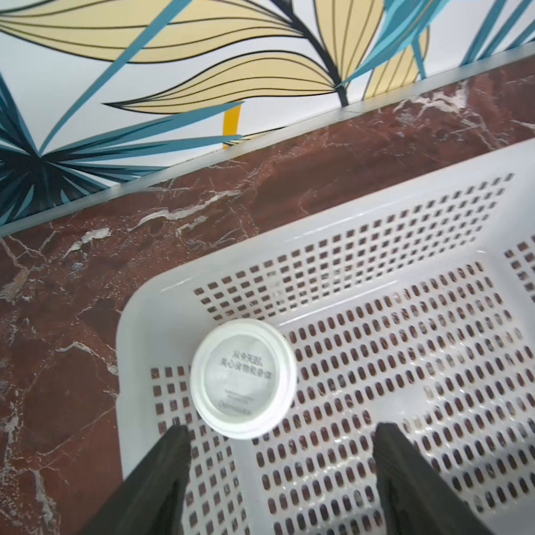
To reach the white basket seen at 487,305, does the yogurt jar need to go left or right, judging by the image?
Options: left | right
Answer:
right
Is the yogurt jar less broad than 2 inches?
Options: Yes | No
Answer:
No
